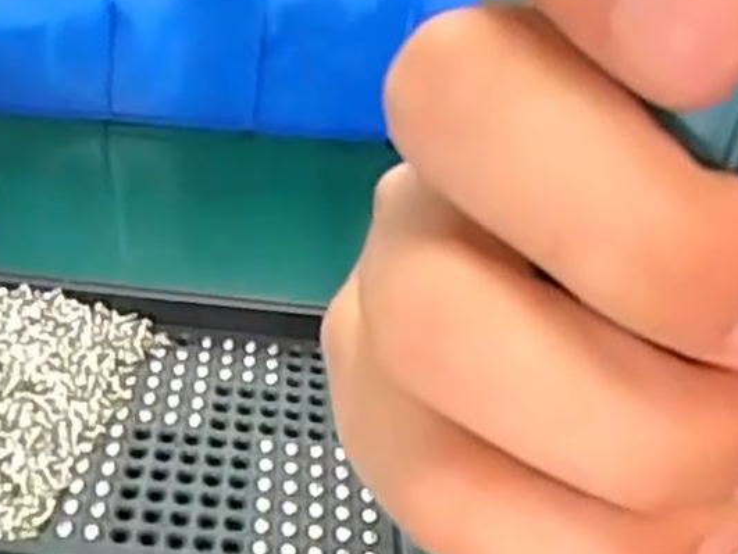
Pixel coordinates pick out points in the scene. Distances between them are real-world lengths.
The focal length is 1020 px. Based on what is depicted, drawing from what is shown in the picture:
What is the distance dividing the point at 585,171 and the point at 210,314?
0.185 meters

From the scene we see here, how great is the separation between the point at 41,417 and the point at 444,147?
157 millimetres

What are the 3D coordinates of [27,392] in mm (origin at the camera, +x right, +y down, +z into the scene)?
(-80, 27, 235)

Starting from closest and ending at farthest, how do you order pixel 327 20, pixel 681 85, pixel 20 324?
1. pixel 681 85
2. pixel 20 324
3. pixel 327 20

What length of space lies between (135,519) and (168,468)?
1.6 centimetres

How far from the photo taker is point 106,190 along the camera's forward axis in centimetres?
37.1

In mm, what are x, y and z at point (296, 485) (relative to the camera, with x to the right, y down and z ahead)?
(-17, 47, 235)

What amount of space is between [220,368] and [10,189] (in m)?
0.146

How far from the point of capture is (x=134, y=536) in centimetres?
21.6

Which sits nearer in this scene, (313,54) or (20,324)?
(20,324)

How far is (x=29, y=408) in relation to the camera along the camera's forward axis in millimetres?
232

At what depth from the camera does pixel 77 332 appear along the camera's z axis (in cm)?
25.6

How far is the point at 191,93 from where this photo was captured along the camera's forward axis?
0.382 meters

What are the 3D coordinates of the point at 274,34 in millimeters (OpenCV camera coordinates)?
(-35, -89, 368)

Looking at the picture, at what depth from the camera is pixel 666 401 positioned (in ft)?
0.354

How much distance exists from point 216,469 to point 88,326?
2.12 inches

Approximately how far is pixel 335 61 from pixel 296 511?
0.651 ft

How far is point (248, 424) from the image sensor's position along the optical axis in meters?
0.249

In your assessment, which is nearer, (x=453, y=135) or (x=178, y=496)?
(x=453, y=135)

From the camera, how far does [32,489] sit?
0.219 meters

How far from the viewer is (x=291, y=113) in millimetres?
390

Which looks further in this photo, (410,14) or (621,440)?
(410,14)

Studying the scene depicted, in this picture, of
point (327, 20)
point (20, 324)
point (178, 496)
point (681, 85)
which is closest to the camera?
point (681, 85)
